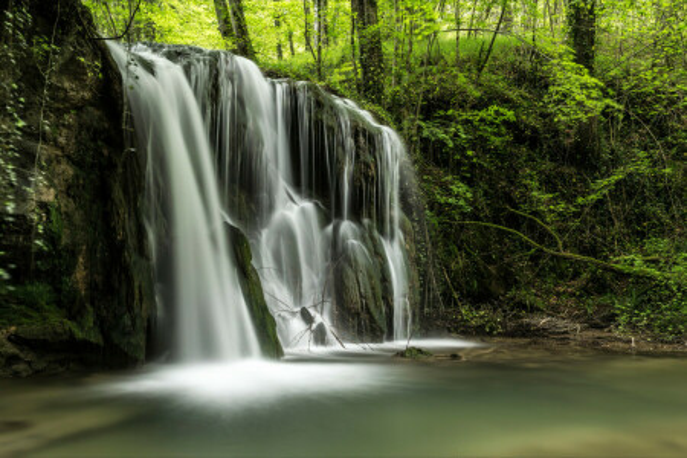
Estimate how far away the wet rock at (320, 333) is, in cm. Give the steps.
Endpoints: (319, 322), (319, 345)
Real size ≈ 32.6 cm
Size in the image = 345 - 322 = 23 px
Focal length ≈ 480 px
Depth = focal length * real size / size in the image = 480 * 32.6 / 23 = 680.3 cm
